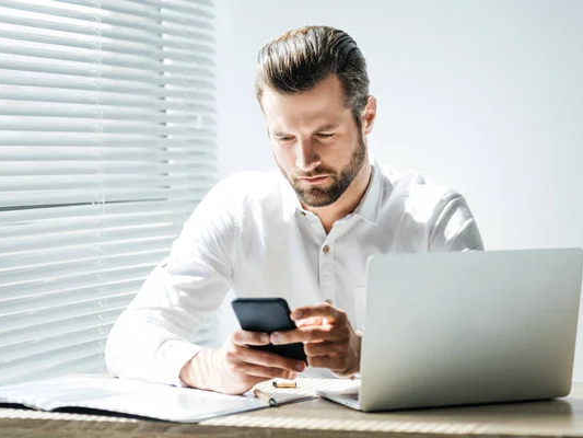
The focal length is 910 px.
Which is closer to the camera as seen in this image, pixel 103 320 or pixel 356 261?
pixel 356 261

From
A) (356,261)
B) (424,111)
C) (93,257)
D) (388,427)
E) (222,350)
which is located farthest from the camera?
(424,111)

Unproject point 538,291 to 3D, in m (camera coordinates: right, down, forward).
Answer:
(0.41, 0.12, 1.50)

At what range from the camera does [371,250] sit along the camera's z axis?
2344mm

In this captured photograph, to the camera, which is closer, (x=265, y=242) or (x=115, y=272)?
(x=265, y=242)

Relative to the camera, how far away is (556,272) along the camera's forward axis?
59.0 inches

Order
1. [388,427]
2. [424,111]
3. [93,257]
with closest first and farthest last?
1. [388,427]
2. [93,257]
3. [424,111]

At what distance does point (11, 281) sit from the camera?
257cm

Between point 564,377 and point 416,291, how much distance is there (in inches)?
14.3

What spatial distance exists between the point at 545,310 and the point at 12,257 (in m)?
1.63

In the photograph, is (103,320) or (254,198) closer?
(254,198)

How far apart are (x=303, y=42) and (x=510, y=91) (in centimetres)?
123

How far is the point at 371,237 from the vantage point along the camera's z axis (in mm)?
2342

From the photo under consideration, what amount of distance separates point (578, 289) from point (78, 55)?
1854 millimetres

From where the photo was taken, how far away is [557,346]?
1547 millimetres

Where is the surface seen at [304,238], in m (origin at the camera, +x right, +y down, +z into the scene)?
(0.03, 0.05, 2.38)

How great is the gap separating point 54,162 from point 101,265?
37 cm

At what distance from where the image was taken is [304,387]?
1.73 meters

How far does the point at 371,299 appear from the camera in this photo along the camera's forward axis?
4.56 ft

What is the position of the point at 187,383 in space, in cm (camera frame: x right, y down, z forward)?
(-20, 32, 177)

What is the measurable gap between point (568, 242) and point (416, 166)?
62 centimetres

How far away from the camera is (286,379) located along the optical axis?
5.67ft

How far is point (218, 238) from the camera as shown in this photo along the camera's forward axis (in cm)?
237
